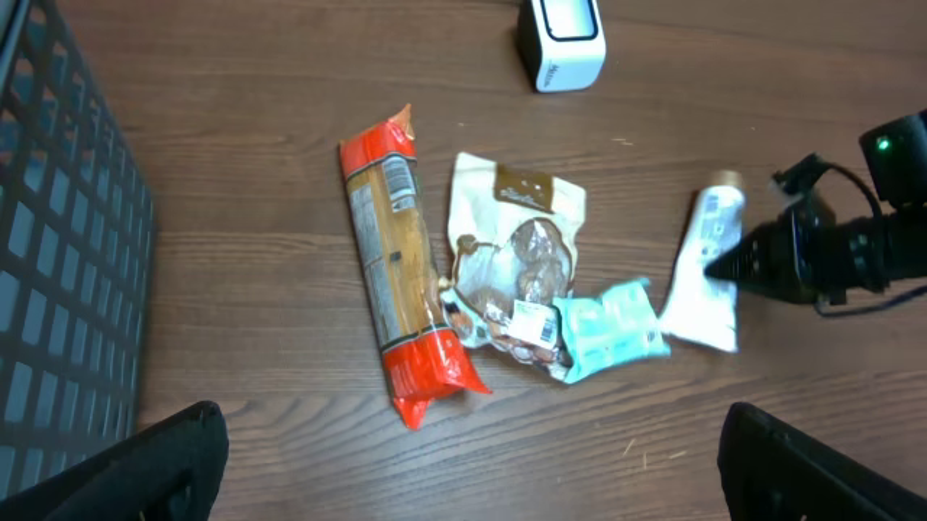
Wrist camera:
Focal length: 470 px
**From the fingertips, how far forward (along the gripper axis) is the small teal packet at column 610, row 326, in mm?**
315 mm or so.

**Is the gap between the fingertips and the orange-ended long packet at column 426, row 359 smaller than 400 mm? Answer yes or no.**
yes

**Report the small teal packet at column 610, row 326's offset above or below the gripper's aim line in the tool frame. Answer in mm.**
The TCP, moving up or down in the tool frame to center on the small teal packet at column 610, row 326, needs to go 187 mm down.

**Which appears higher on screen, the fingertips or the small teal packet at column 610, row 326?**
The small teal packet at column 610, row 326 is higher in the image.

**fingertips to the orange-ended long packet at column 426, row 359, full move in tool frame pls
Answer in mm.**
It's 32 mm to the left, 172 mm down and 243 mm forward.

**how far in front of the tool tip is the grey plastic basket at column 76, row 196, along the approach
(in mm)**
186 mm.

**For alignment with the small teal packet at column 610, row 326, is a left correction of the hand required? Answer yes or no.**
no

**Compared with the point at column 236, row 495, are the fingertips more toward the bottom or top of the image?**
The fingertips are closer to the top edge than the point at column 236, row 495.

